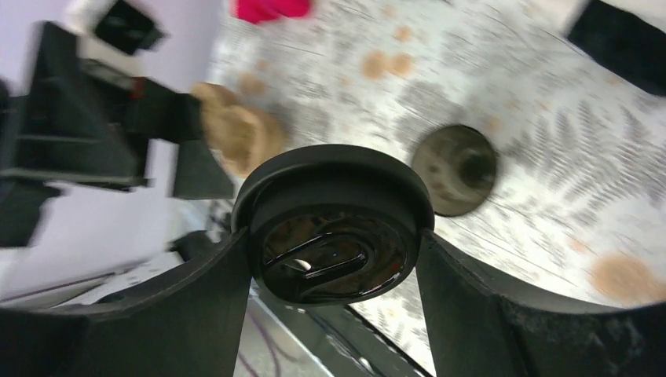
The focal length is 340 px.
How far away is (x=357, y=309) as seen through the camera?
20.38 inches

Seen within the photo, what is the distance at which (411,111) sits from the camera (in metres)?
0.44

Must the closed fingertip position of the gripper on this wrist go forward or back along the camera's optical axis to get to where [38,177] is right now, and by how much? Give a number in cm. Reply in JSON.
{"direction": "forward", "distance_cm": 5.9}

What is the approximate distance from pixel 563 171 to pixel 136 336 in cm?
39.2

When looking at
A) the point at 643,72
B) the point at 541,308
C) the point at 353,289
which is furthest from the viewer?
the point at 643,72

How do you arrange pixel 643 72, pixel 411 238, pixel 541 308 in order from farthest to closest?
pixel 643 72, pixel 411 238, pixel 541 308

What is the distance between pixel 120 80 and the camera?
0.28 m

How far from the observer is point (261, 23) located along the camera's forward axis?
0.59 meters

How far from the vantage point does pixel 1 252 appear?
0.947 ft

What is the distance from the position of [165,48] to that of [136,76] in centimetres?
43.7

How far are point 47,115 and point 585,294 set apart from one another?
0.48 m

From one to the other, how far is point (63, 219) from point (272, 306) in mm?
455

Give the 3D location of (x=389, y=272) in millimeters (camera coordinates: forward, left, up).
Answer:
(151, -23, -36)

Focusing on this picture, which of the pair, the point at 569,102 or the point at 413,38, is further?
the point at 413,38

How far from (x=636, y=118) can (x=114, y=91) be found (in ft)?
1.49

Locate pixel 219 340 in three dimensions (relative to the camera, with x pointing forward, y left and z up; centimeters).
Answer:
(10.3, 3.6, -4.5)

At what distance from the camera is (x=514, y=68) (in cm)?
36.2

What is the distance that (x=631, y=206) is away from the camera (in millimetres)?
313

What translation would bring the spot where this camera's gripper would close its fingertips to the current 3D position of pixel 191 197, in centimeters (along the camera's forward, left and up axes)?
(15.0, 12.7, 1.4)

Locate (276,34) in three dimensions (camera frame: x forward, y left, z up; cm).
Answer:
(57.2, 10.1, 26.7)

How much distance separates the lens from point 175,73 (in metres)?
0.69

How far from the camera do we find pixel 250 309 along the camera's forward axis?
67.5cm

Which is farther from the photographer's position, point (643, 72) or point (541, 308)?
point (643, 72)

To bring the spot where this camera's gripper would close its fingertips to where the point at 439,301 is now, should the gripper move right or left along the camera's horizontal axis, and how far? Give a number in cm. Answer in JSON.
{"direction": "right", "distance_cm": 3.5}

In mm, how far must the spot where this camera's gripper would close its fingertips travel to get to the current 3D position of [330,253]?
10

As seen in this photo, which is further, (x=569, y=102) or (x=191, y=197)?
(x=569, y=102)
